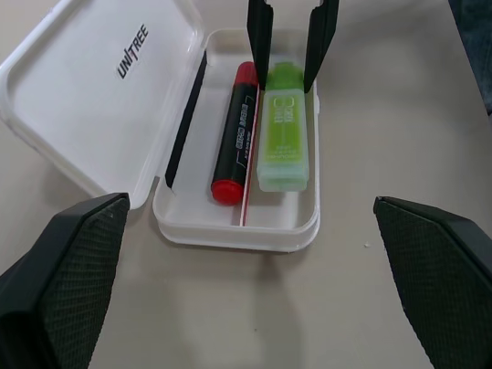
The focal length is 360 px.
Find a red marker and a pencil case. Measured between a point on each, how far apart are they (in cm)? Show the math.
Red marker: pixel (236, 132), depth ~ 22.6 cm
Pencil case: pixel (101, 74), depth ~ 19.6 cm
Gap in the image plane ~ 7.9 cm
Depth gap = 22.6 - 19.6 = 3.0 cm
Total distance = sqrt(gap in the image plane**2 + depth gap**2) = sqrt(7.9**2 + 3.0**2) = 8.5 cm
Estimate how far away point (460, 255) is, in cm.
6.6
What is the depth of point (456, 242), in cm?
6.8
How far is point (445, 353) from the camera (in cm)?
7.1
